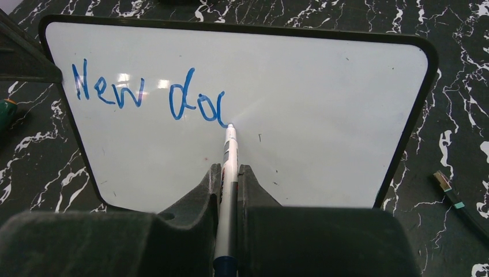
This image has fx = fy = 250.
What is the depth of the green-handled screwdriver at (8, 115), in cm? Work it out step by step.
Real span ~ 4.1 cm
Endpoints: (8, 99), (8, 126)
Apparent span = 126 - 99 = 27 px
Depth = focal length * real span / apparent span = 250 * 4.1 / 27 = 38.0 cm
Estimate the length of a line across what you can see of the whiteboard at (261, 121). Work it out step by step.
Real span ~ 29.4 cm
Endpoints: (69, 111), (411, 130)
Apparent span = sqrt((411 - 69)**2 + (130 - 111)**2) = 343 px
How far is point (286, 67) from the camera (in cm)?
17.5
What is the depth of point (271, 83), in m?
0.18
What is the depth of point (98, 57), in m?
0.20
